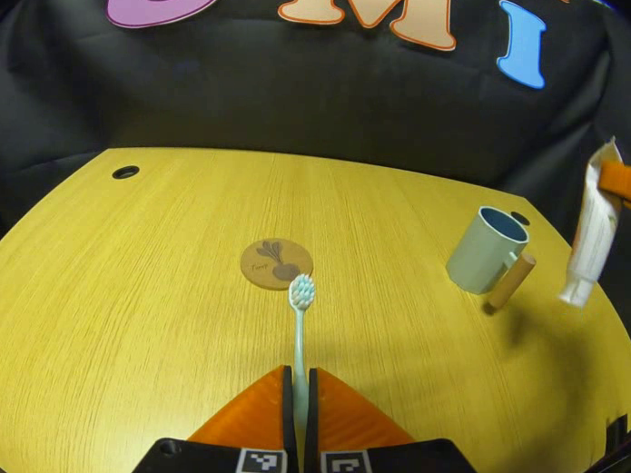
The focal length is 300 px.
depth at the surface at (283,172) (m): 0.51
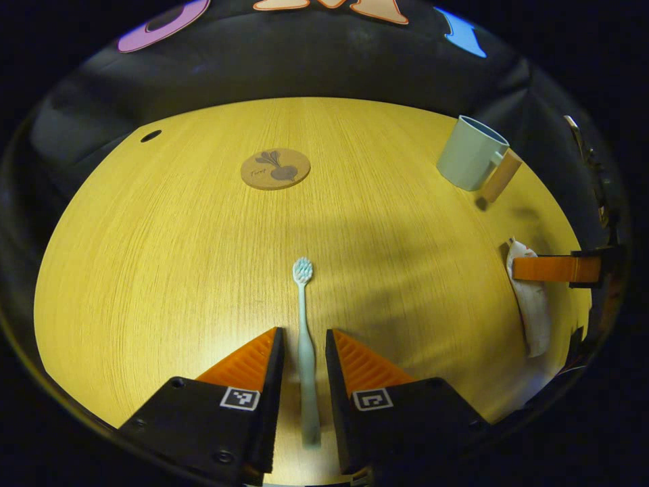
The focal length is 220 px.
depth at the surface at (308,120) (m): 0.33
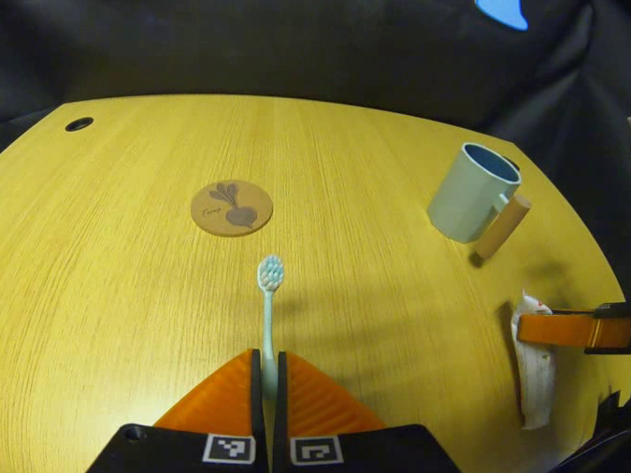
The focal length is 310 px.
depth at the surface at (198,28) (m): 0.37
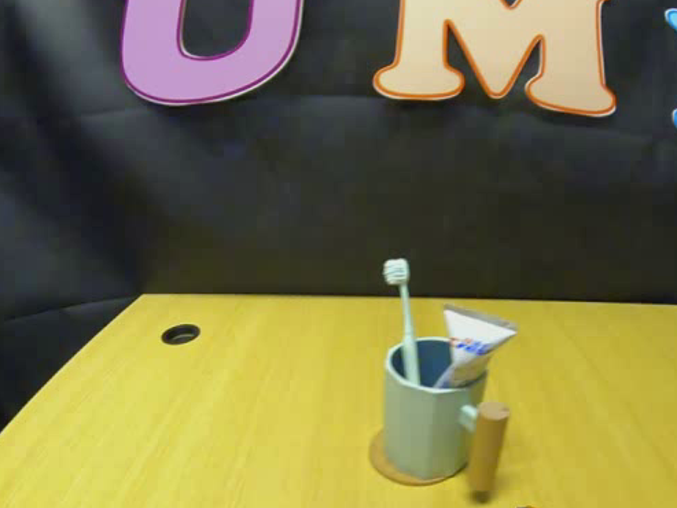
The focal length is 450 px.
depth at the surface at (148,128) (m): 0.57
